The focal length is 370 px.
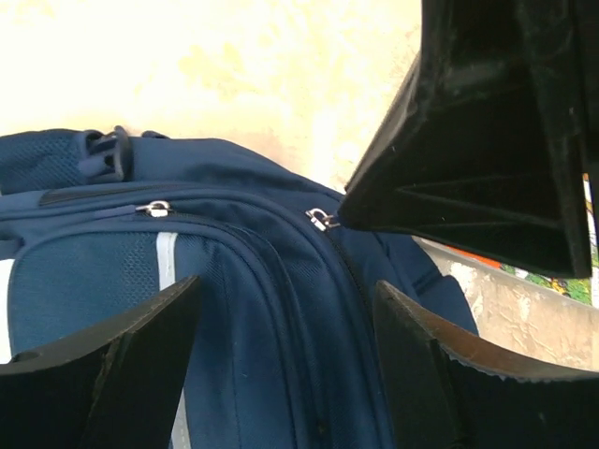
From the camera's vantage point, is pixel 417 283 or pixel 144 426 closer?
pixel 144 426

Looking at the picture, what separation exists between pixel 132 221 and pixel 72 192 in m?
0.066

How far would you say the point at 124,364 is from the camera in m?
0.081

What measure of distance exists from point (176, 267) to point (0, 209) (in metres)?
0.132

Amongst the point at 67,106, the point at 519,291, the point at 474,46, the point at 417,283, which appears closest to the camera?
the point at 474,46

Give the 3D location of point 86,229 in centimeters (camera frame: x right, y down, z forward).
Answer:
(-10.6, 0.1, 17.4)

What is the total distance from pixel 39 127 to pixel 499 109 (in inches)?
13.84

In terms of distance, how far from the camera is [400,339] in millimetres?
105

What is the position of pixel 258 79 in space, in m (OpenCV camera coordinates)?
(-0.036, -0.113, 0.277)

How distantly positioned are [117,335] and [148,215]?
10.3cm

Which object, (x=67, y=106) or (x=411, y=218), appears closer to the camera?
(x=411, y=218)

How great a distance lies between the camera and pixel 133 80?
0.954 ft

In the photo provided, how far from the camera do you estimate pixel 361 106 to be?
267mm

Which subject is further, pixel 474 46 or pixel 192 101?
pixel 192 101

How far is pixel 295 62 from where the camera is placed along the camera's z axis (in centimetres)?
27.4

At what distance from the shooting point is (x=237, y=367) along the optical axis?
15.7 cm

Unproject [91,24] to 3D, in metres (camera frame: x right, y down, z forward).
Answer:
(-0.177, -0.168, 0.298)

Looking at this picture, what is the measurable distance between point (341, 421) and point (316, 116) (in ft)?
0.662

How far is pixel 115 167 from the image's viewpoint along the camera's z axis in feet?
0.719

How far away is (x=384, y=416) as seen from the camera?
153 mm

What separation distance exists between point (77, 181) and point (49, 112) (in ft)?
0.398

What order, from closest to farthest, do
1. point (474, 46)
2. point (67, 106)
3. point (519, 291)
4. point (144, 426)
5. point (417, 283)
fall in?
point (474, 46), point (144, 426), point (417, 283), point (519, 291), point (67, 106)

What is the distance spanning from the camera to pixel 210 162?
205mm
